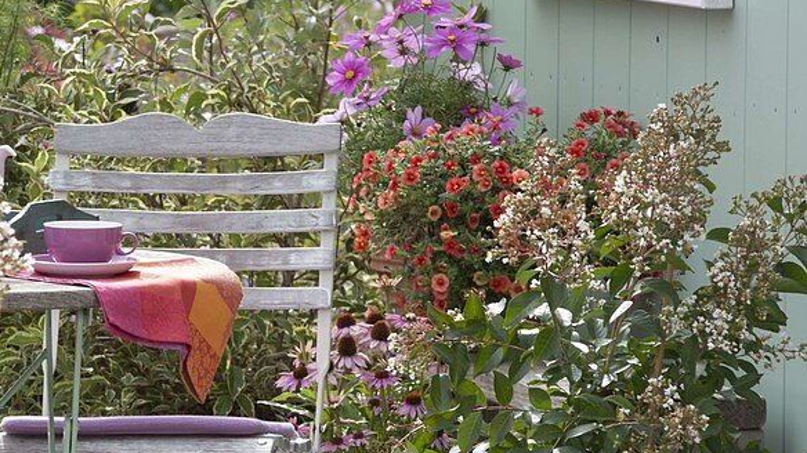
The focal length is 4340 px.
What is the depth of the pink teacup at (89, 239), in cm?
674.6
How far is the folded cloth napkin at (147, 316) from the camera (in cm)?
665.7
